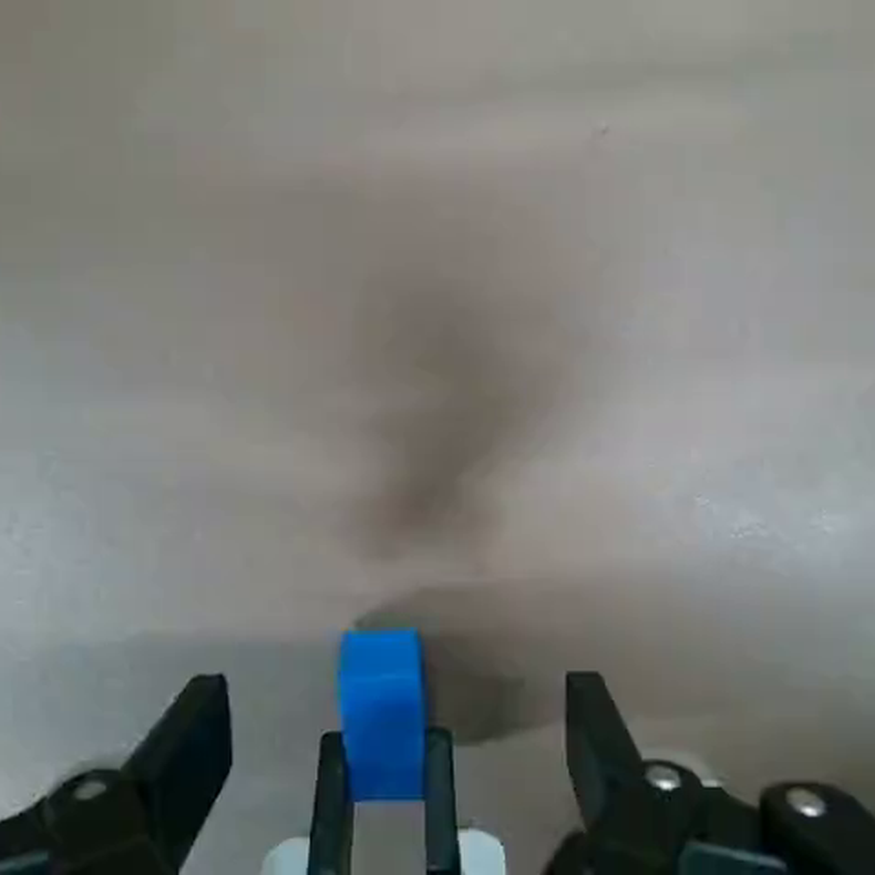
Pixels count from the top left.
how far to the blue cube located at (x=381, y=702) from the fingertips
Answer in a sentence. The straight-line distance between the gripper tips and the blue cube located at (x=381, y=702) is 0.6 centimeters.
